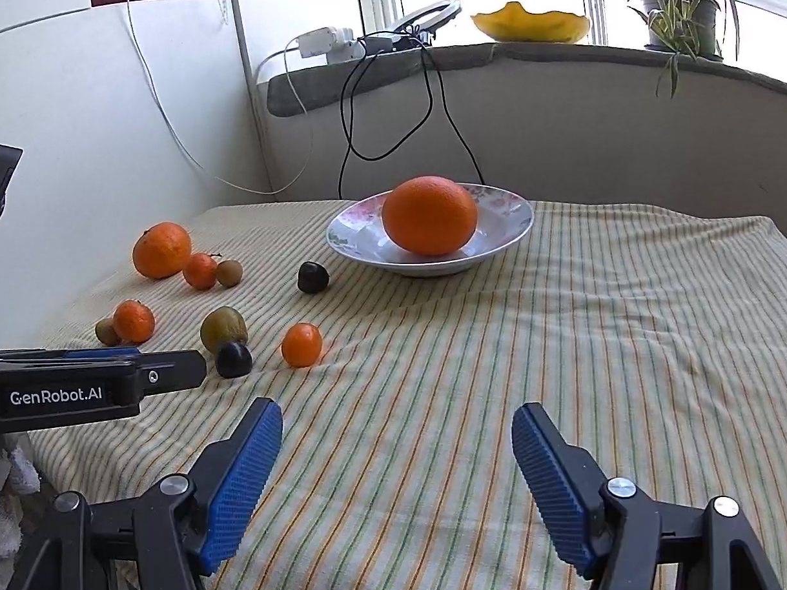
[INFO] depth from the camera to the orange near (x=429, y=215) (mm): 295
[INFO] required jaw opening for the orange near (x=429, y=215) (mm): 76
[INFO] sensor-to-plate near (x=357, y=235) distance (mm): 356
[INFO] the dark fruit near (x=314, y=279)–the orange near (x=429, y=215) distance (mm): 103
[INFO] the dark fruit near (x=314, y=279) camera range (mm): 312
